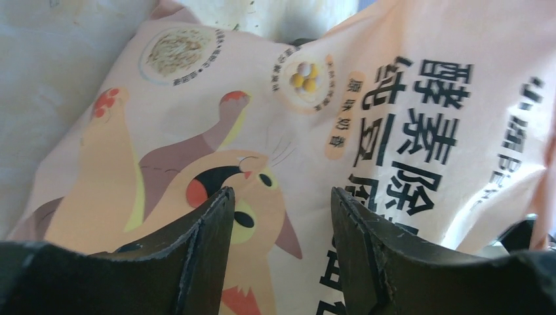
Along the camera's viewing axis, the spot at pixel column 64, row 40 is 16.4cm out.
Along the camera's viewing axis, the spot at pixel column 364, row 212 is 10.6cm out.
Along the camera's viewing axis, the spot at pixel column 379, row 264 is 7.5cm out.
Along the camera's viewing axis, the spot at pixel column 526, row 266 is 3.4cm out.
